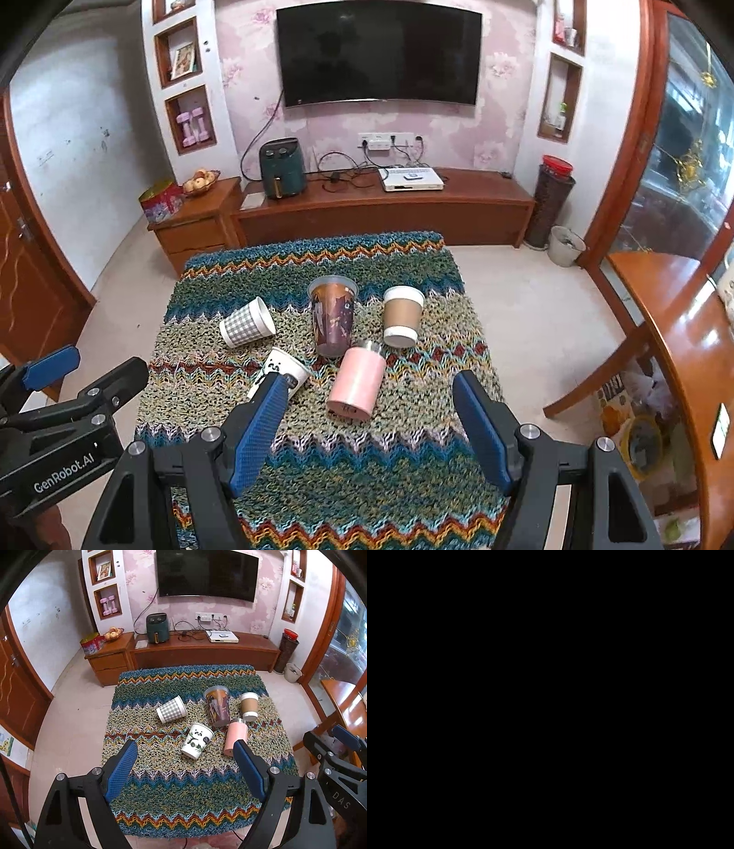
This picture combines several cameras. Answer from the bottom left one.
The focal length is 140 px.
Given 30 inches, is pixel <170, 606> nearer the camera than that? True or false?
False

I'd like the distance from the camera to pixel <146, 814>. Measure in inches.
Roughly 11.4 inches

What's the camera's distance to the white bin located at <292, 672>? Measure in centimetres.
Roughly 143.3 centimetres

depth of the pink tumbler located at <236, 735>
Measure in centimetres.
Roughly 36.9 centimetres

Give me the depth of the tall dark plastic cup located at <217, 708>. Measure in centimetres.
Roughly 42.5 centimetres

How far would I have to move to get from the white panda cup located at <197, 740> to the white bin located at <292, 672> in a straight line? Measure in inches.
Roughly 72.5 inches

